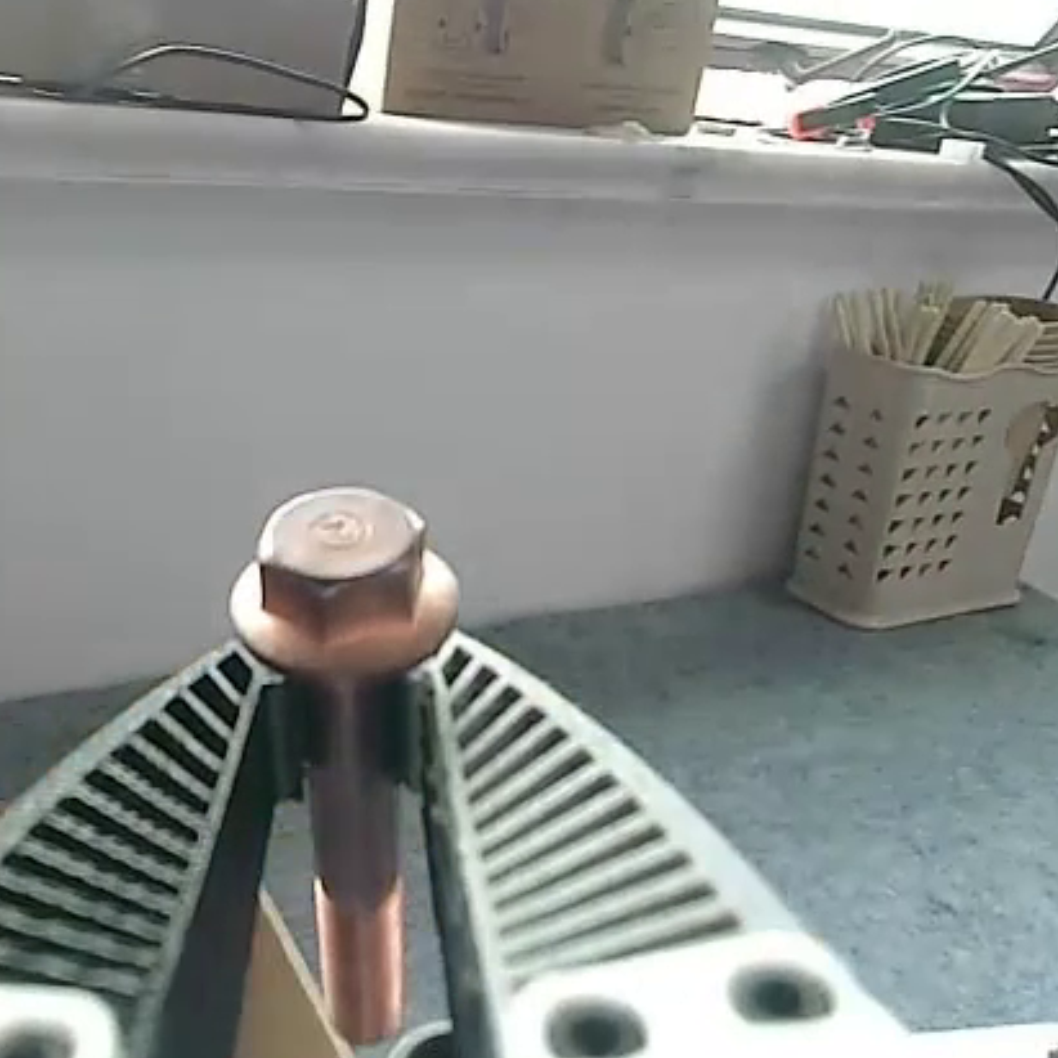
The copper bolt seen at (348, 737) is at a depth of 12.1 cm.
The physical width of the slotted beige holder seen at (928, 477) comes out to 14.1 cm.
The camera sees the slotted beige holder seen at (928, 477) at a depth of 64.4 cm.
